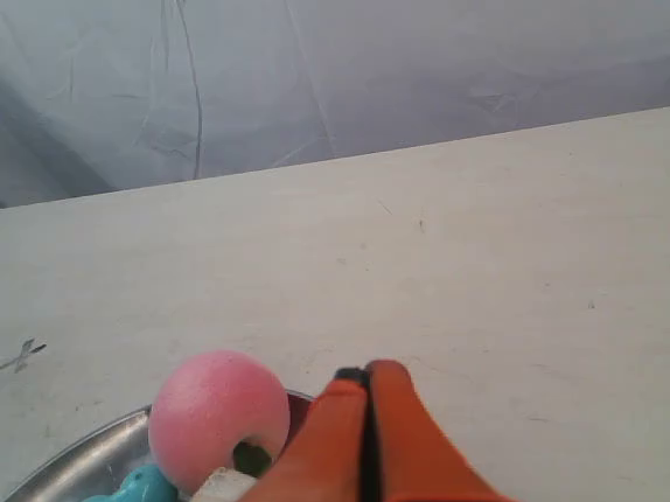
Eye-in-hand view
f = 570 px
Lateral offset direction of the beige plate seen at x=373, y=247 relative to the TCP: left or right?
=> I can't spot any beige plate.
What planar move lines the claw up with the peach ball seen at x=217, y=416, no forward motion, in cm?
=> Shift it 8 centimetres left and 11 centimetres down.
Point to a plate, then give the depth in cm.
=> x=58, y=480, 36 centimetres
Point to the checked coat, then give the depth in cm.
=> I'd need a view that shows the checked coat, and this one doesn't.
